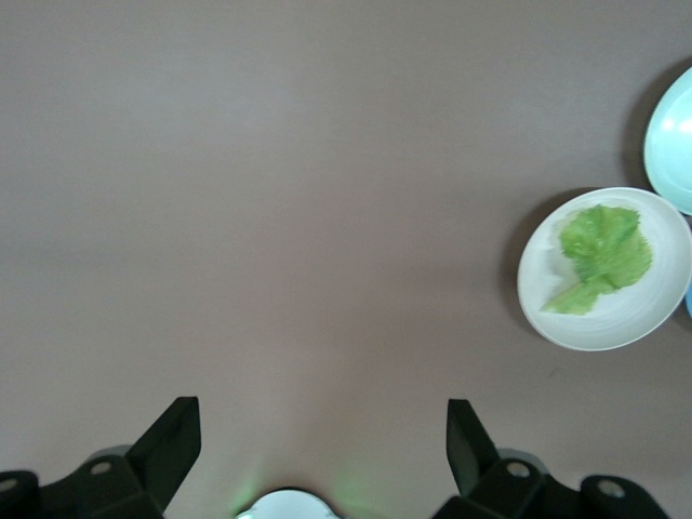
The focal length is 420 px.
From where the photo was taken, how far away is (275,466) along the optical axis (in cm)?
67.1

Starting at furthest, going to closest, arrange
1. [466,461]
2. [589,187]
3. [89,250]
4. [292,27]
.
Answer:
[89,250], [589,187], [292,27], [466,461]

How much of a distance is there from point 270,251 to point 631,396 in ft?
1.878

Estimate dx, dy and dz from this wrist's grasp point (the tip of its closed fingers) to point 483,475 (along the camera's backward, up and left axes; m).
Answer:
(0.055, 0.007, -0.046)

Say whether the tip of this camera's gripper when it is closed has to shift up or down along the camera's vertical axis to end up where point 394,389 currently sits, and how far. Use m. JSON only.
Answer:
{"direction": "down", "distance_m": 0.126}

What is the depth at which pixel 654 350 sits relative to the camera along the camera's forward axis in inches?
23.57

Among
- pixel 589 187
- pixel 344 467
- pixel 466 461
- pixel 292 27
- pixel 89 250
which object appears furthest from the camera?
pixel 344 467

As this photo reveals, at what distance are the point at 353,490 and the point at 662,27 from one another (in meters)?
0.764

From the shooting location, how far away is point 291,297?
23.28 inches

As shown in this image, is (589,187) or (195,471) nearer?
(589,187)

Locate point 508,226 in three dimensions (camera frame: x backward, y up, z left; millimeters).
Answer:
(-557, 50, -212)

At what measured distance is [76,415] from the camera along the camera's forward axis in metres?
0.655

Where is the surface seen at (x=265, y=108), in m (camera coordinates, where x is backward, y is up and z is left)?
(-0.522, 0.194, 0.105)

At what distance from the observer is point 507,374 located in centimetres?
61.6

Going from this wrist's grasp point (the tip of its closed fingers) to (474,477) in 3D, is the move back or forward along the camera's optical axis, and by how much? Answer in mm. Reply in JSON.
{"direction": "back", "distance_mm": 47}

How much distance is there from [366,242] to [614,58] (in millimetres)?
373

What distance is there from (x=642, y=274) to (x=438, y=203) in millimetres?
283

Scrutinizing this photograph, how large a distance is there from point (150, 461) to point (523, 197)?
21.02 inches

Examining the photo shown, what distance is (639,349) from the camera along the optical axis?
1.965 ft

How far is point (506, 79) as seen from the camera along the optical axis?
19.95 inches

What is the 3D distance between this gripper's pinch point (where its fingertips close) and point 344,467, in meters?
0.568

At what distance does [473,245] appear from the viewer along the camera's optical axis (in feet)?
1.854

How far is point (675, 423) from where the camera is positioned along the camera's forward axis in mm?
628

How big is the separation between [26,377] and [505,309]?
0.727 meters

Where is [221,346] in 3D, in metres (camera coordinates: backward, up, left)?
(-0.615, -0.121, 0.189)

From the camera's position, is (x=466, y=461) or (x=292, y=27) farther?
(x=292, y=27)

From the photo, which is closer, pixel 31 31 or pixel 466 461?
pixel 466 461
